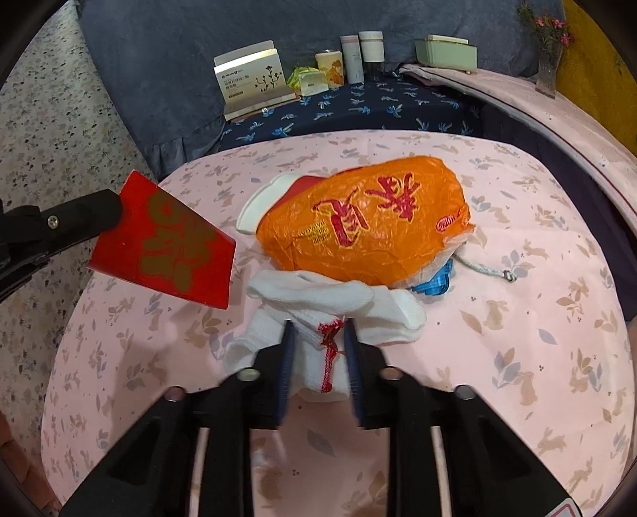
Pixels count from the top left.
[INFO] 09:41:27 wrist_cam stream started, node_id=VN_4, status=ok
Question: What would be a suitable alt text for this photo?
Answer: Black gripper jaws reach toward a white cloth bundle beside an orange plastic bag on a pink leaf-print surface.

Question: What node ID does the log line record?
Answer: VN_4

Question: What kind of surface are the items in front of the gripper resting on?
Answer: They are on a rounded surface with a pale pink covering printed with leaves.

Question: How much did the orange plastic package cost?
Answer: The photo can't show its price.

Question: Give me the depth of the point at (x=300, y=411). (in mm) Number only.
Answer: 124

